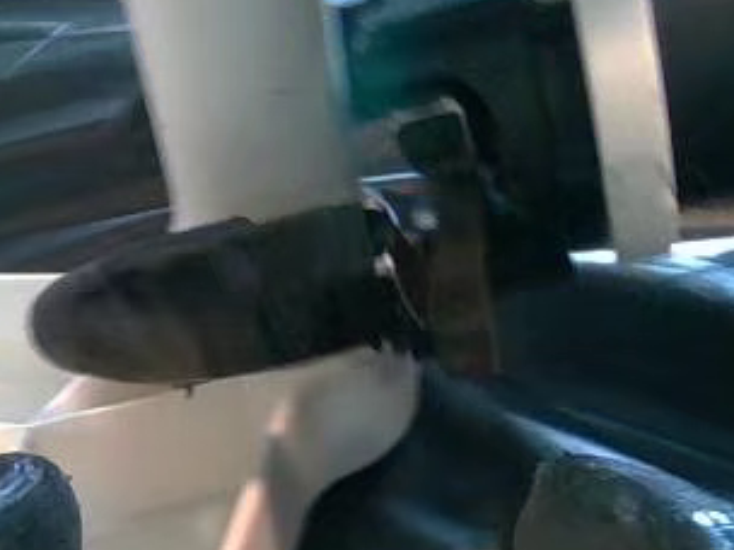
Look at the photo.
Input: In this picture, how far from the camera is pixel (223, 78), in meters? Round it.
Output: 0.16 meters
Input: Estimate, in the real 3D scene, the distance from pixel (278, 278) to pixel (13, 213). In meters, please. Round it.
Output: 0.16 meters
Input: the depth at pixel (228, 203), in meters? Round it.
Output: 0.17 meters
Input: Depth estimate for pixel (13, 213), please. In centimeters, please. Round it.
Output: 29 centimeters
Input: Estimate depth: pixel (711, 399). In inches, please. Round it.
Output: 8 inches
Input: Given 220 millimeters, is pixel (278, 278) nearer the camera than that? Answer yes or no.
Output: yes
